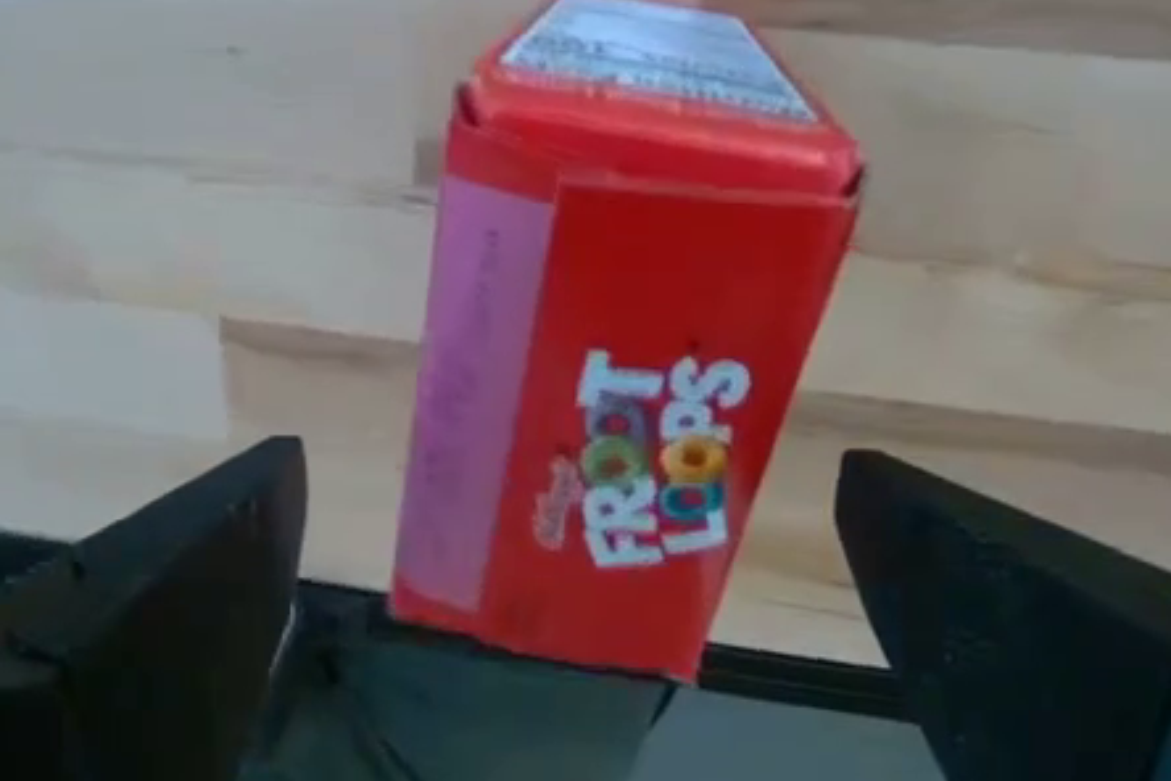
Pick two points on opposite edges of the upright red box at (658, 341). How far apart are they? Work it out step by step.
True span ≈ 4.1 cm
Edge pixels: (427, 298), (803, 368)
Span in pixels = sqrt((803 - 427)^2 + (368 - 298)^2) = 382 px
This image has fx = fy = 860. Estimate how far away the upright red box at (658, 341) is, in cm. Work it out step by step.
Distance = focal length * true span / span in pixels = 860 * 4.1 / 382 = 9.2 cm
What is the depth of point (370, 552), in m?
0.281
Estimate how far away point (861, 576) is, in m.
0.101
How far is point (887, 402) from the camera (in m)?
0.224
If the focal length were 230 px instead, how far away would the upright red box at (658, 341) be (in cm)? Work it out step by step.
Distance = focal length * true span / span in pixels = 230 * 4.1 / 382 = 2.5 cm
